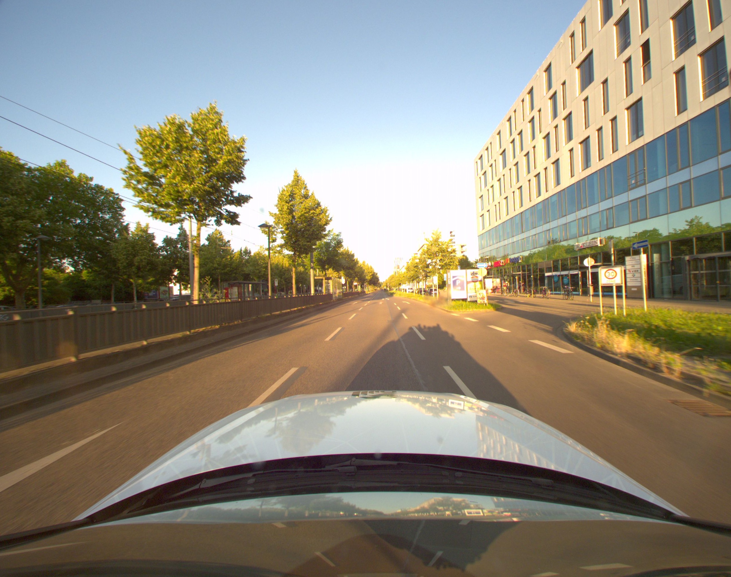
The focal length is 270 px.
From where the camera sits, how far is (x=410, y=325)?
11.3 metres

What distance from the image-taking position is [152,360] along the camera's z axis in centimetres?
566

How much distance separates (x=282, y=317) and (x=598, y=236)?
26.5 metres

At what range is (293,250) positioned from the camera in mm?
20551

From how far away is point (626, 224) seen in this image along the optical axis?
20.7 metres

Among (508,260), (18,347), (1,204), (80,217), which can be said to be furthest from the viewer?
(508,260)

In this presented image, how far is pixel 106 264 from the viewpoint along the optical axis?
29538 millimetres

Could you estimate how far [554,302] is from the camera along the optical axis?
813 inches

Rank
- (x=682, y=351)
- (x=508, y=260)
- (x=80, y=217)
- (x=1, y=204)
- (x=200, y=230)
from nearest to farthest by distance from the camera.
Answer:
(x=682, y=351) < (x=200, y=230) < (x=1, y=204) < (x=80, y=217) < (x=508, y=260)

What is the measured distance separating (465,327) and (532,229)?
30106mm

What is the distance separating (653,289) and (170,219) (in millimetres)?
28155

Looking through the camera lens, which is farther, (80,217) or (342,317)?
(80,217)

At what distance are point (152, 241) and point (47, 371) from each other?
64.4 ft

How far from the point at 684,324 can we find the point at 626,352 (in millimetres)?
4056

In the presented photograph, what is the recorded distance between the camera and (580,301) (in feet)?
65.5

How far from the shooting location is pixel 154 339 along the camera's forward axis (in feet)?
22.0

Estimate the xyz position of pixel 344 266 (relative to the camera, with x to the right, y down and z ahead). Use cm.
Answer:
(-358, -279, 3734)

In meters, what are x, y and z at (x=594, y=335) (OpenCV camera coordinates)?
(5.12, 1.11, 6.26)

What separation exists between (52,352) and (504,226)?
45857 mm

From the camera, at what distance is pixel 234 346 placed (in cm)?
751

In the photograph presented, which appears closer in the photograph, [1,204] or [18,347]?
[18,347]

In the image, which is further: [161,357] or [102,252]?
[102,252]

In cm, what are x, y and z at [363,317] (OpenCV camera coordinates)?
(-39, 161, 1433)
